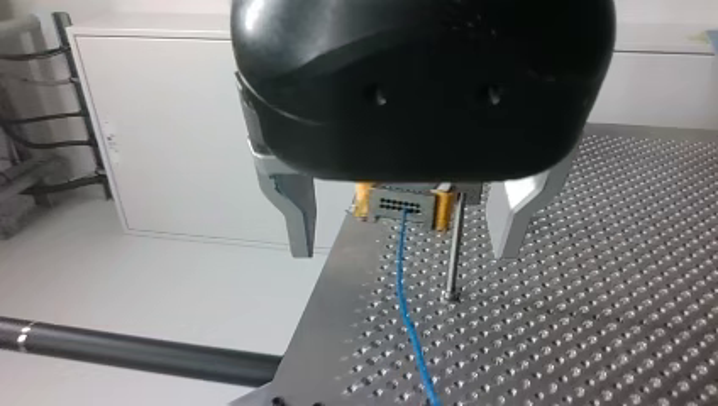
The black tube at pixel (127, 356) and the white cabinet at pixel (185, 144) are 1273 mm apart.
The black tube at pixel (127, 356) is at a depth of 473 mm.
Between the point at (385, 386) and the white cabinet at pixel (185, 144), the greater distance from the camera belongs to the white cabinet at pixel (185, 144).
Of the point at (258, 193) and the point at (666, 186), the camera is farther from the point at (258, 193).
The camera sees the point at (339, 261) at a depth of 547 mm.
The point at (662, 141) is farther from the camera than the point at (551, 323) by 371 mm.
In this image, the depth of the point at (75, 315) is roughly 1520 mm.
